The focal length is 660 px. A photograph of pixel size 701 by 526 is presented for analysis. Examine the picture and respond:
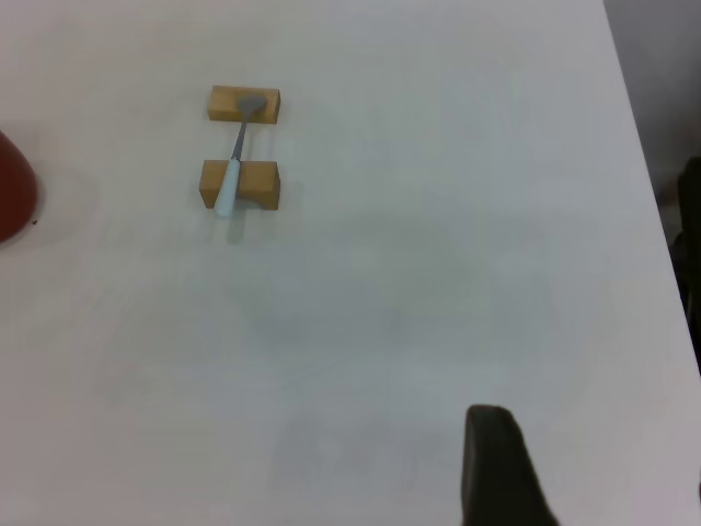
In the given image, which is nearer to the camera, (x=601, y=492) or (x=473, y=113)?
(x=601, y=492)

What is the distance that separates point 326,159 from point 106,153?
19.1cm

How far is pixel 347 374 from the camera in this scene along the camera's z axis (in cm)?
48.6

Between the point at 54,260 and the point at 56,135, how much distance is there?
0.128 m

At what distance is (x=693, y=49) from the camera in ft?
3.227

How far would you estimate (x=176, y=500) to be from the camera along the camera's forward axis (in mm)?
446

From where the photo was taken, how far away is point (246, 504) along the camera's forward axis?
1.458 ft

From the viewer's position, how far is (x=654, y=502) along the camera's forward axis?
44.4cm

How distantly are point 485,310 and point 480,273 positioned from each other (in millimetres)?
32

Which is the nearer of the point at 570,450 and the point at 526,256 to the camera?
the point at 570,450

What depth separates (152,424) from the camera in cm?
47.0

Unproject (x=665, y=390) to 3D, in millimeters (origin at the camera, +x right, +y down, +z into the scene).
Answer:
(229, 87, 481)

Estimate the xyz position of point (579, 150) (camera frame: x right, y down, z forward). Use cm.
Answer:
(20.4, -10.2, 58.3)

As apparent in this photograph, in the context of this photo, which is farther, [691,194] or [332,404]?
[691,194]

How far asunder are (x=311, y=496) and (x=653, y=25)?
83.4 centimetres

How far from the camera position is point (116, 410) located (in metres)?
0.475

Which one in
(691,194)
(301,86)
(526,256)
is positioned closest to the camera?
(526,256)

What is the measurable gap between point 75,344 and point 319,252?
0.196 meters

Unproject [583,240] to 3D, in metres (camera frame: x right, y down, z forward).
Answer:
(0.192, -0.023, 0.540)

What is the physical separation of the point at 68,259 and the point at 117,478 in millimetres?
182

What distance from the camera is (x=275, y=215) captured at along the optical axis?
55.2 cm

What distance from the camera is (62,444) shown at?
464 millimetres

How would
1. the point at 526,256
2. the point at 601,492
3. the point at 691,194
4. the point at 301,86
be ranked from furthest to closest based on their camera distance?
1. the point at 691,194
2. the point at 301,86
3. the point at 526,256
4. the point at 601,492
